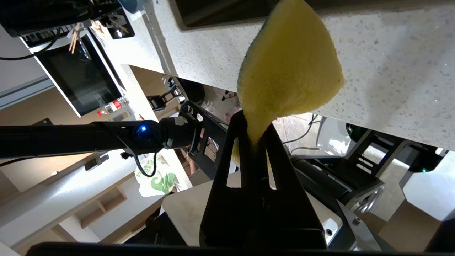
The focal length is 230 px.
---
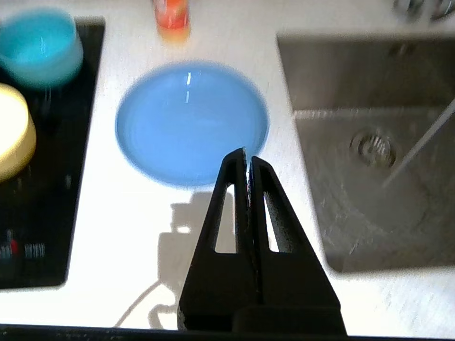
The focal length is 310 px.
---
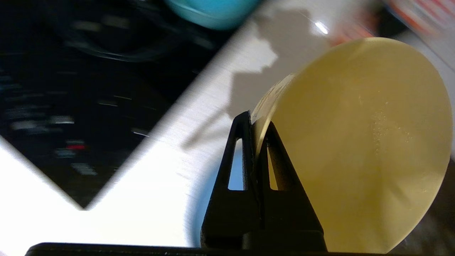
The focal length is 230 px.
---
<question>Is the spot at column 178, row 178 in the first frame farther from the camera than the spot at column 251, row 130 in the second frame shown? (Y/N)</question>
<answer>Y</answer>
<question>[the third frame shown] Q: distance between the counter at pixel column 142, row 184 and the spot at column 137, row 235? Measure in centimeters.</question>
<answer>6.8</answer>
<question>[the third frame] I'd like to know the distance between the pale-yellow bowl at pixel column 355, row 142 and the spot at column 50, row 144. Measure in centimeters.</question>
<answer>34.9</answer>
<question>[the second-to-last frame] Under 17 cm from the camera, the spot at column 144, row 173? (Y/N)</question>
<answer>N</answer>
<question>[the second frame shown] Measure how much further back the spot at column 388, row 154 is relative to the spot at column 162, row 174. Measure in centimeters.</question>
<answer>28.3</answer>
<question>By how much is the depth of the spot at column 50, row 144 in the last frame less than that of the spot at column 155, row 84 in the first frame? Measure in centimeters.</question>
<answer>226.1</answer>
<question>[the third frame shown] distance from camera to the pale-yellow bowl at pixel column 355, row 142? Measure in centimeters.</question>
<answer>17.2</answer>
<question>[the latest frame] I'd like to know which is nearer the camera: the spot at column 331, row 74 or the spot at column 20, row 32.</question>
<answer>spot at column 331, row 74</answer>
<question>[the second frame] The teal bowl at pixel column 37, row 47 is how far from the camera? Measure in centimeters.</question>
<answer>45.5</answer>
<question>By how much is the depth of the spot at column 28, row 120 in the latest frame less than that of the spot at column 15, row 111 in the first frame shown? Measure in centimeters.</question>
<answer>207.9</answer>
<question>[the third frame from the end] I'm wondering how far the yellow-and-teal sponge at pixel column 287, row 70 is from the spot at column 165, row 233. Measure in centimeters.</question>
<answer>26.9</answer>
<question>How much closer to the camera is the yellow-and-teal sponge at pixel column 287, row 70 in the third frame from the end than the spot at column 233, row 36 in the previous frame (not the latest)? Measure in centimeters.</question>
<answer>41.3</answer>
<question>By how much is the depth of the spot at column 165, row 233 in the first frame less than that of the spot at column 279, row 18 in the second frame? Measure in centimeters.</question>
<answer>25.2</answer>
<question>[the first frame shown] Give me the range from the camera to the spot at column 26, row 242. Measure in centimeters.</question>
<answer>259.2</answer>
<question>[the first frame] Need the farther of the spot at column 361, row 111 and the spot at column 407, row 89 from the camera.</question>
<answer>spot at column 361, row 111</answer>
